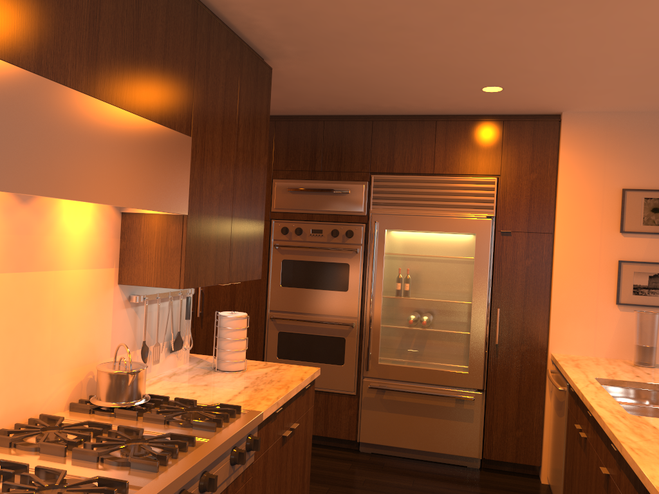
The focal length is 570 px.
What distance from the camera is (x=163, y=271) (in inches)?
92.6

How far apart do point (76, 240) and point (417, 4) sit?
1639 mm

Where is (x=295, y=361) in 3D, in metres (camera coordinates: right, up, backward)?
(-0.26, -0.89, -4.45)

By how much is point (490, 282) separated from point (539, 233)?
485mm

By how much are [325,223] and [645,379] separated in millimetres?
2357

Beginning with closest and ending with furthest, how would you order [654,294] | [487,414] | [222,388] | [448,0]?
[448,0], [222,388], [654,294], [487,414]

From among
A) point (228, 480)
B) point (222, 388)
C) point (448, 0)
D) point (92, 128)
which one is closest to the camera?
point (92, 128)

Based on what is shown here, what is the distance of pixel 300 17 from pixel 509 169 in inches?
84.4

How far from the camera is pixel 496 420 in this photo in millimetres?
4092

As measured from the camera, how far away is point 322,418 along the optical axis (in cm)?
441

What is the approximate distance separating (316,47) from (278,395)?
1730mm

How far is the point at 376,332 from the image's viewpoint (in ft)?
14.1

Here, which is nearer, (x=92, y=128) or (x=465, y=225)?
(x=92, y=128)

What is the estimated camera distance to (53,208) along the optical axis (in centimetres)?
201

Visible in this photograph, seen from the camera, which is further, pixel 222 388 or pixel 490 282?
pixel 490 282

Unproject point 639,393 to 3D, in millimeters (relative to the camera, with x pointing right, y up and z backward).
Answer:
(1726, -816, -3180)

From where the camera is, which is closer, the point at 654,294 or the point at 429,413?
the point at 654,294

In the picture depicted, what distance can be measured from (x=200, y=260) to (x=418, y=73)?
1.69 meters

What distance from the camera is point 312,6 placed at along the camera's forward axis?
2.41 meters

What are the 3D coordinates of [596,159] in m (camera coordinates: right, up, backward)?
(1.83, 0.60, -3.91)

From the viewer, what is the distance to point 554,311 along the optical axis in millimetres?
3969

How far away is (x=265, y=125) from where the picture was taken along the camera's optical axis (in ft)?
10.3

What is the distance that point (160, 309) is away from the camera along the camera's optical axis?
2.75m
